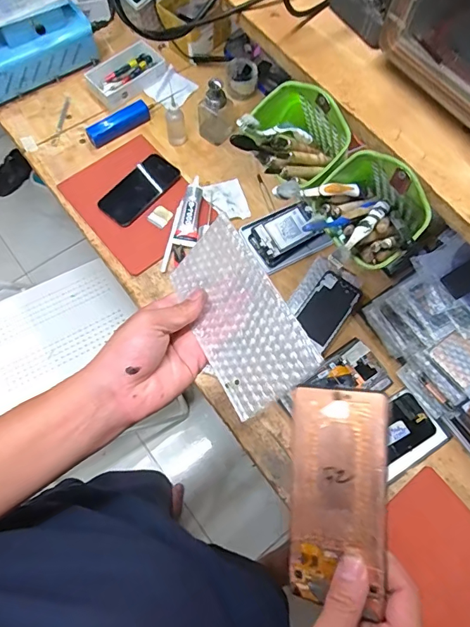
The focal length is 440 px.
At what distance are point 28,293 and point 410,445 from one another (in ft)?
2.911

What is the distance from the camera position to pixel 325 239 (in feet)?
2.598

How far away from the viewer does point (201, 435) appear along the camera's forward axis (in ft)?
4.480

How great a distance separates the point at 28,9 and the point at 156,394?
84.2 centimetres

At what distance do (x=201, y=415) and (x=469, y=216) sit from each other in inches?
44.36

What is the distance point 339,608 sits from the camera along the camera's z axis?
0.285m

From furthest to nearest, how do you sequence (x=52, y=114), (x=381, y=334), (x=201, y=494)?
1. (x=201, y=494)
2. (x=52, y=114)
3. (x=381, y=334)

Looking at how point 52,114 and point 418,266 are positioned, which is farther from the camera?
point 52,114

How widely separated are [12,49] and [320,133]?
67.8 centimetres

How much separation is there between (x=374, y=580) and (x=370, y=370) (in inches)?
17.31

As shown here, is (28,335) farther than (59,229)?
No

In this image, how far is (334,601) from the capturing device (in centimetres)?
28.9

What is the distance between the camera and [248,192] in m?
0.850

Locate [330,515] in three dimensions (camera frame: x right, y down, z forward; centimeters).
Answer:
(7.0, 14.7, 31.8)

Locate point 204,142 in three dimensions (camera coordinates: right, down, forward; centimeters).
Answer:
(-6.0, -34.1, 87.1)

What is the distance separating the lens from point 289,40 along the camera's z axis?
43.9 centimetres

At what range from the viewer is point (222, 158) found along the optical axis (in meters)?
0.879

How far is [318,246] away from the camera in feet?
2.604

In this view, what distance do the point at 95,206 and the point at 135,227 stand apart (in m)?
0.087

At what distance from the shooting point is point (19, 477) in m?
0.336

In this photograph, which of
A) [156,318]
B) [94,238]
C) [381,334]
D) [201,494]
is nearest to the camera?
[156,318]

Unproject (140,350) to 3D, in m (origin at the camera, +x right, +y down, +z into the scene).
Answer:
(-0.075, 0.029, 0.347)

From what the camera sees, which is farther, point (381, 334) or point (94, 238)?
point (94, 238)
